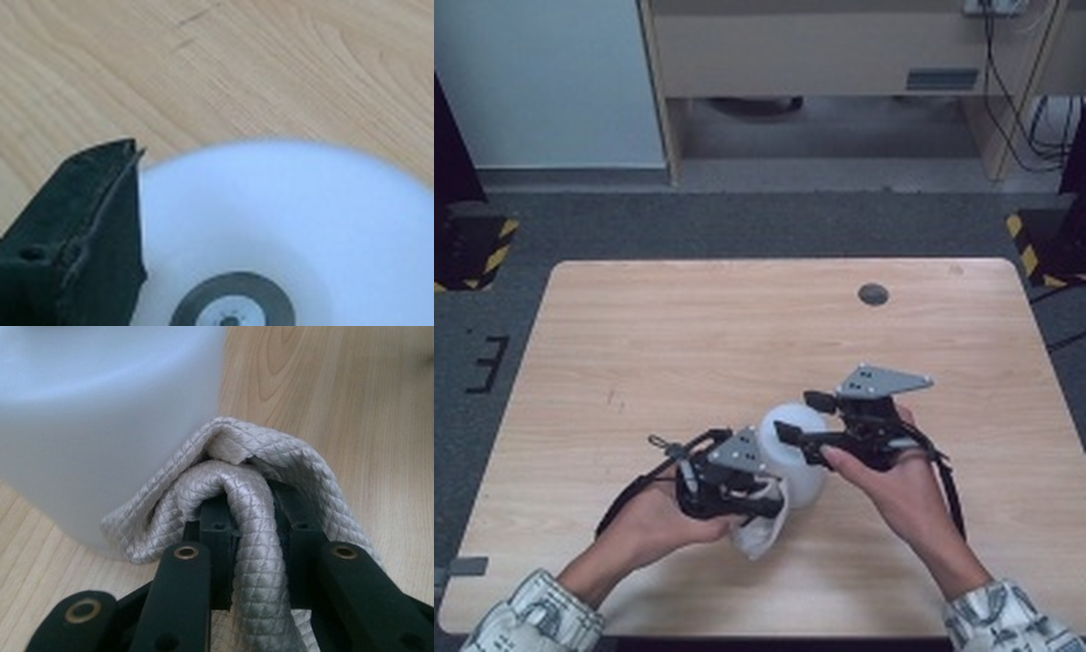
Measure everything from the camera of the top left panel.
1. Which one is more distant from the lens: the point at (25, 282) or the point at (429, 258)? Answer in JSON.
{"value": "point at (429, 258)"}
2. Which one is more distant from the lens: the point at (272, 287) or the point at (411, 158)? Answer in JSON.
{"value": "point at (411, 158)"}
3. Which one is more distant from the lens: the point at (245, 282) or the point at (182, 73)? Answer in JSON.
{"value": "point at (182, 73)"}
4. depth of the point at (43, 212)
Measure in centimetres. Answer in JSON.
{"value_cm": 8.1}
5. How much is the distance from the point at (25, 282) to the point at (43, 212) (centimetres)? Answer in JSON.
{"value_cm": 1.3}
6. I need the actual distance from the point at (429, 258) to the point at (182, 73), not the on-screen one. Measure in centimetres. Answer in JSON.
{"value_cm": 27.0}
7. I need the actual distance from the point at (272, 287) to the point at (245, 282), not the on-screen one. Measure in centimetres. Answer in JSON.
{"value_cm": 0.5}
